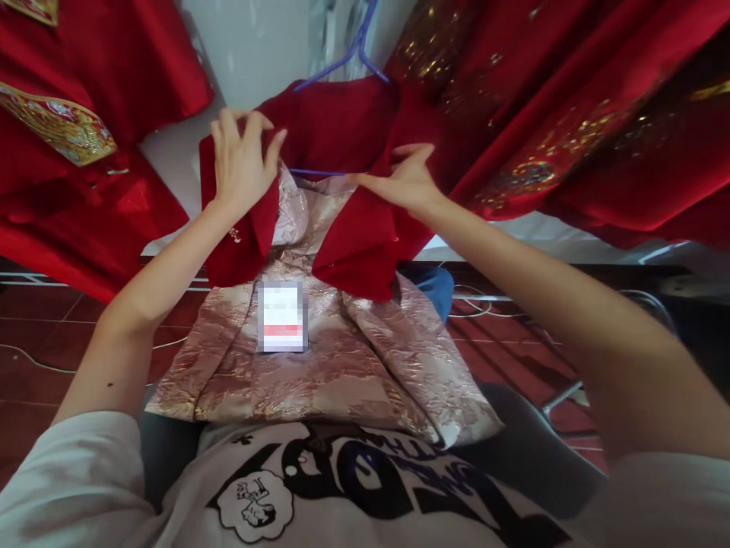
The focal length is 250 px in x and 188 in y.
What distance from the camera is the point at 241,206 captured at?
0.260m

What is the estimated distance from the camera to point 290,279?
455 mm

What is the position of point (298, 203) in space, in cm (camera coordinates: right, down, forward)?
(-9.9, -14.4, 37.3)

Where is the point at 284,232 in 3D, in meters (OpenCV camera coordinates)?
(-0.125, -0.089, 0.383)

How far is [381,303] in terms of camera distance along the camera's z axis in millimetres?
496

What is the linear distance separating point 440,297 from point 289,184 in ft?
1.430

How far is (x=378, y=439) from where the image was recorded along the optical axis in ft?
0.809

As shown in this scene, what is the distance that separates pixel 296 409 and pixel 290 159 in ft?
1.472

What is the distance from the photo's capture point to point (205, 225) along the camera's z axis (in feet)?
0.771

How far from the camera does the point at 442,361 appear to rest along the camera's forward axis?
1.367 ft

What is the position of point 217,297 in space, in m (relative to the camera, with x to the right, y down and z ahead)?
(-0.268, 0.059, 0.406)

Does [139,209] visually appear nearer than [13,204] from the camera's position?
No

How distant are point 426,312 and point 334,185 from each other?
33.2cm

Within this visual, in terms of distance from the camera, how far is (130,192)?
526 mm

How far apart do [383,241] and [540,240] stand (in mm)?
1066

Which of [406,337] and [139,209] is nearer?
[406,337]

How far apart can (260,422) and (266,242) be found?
1.019ft

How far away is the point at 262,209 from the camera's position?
329mm

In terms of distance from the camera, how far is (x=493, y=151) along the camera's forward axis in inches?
14.74

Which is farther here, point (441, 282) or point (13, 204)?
point (441, 282)

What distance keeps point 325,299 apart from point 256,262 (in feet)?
0.515
